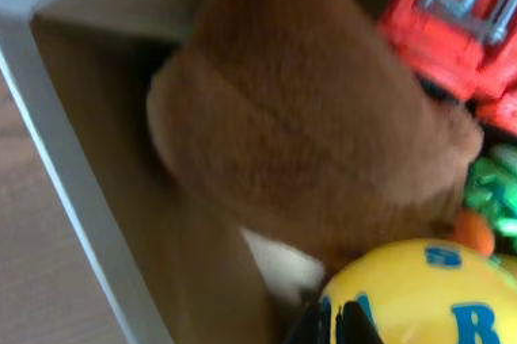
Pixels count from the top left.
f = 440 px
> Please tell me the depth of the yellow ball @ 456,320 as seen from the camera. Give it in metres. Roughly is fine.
Close to 0.10 m.
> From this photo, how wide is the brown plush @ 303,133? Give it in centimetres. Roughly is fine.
6 cm wide.
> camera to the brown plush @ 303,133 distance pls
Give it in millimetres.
Around 109 mm.
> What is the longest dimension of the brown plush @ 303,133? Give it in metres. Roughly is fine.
Approximately 0.09 m.
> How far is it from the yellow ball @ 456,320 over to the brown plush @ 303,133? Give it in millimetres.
About 56 mm, straight-line.
